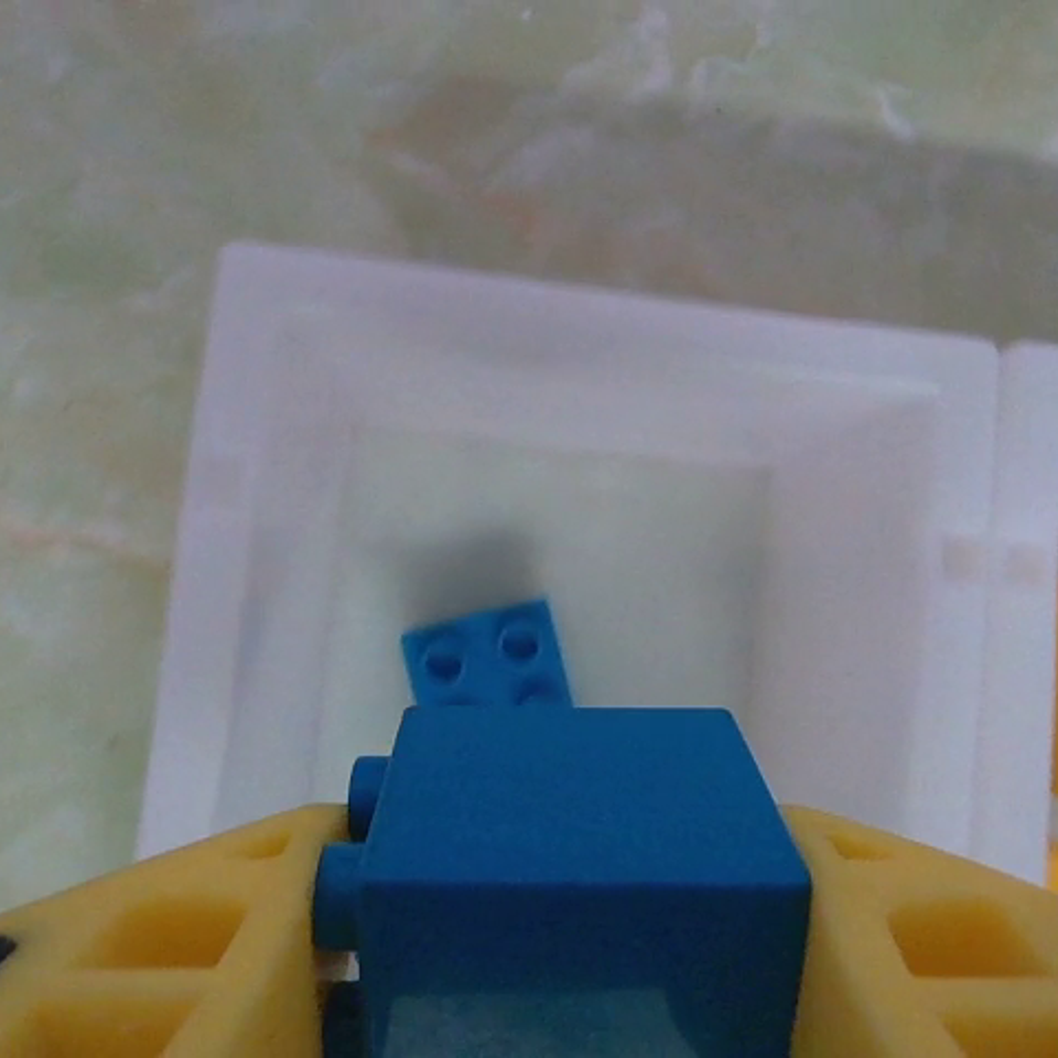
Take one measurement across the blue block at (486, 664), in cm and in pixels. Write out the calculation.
Actual span ≈ 3.1 cm
Endpoints: (410, 680), (557, 651)
Apparent span = sqrt((557 - 410)^2 + (680 - 651)^2) = 150 px
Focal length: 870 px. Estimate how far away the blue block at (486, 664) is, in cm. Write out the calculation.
Distance = focal length * actual span / apparent span = 870 * 3.1 / 150 = 18.0 cm
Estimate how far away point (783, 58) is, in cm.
22.0
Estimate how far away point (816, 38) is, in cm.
22.1
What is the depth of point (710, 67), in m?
0.218
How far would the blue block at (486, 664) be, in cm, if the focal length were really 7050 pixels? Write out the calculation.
Distance = focal length * actual span / apparent span = 7050 * 3.1 / 150 = 145.7 cm
